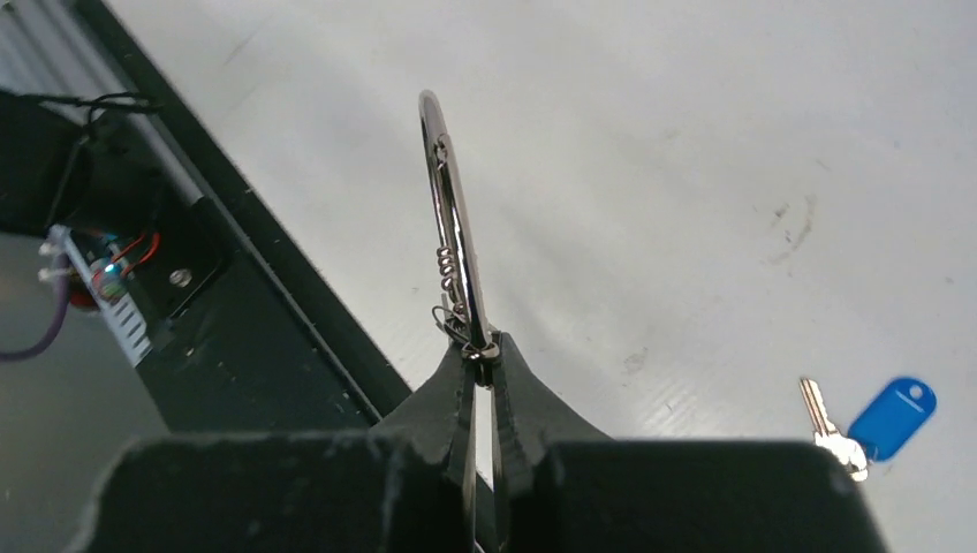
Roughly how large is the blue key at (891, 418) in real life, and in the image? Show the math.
True size ~ 4.3 cm
Edge pixels: (865, 447), (924, 384)
Size in pixels = sqrt((924 - 865)**2 + (447 - 384)**2) = 86 px
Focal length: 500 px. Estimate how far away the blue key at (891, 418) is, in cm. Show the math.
Distance from the camera = focal length * true size / size in pixels = 500 * 4.3 / 86 = 25.0 cm
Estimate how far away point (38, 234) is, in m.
0.316
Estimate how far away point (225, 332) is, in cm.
36.4
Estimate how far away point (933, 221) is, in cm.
25.9
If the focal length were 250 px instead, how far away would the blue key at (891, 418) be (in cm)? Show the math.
Distance from the camera = focal length * true size / size in pixels = 250 * 4.3 / 86 = 12.5 cm
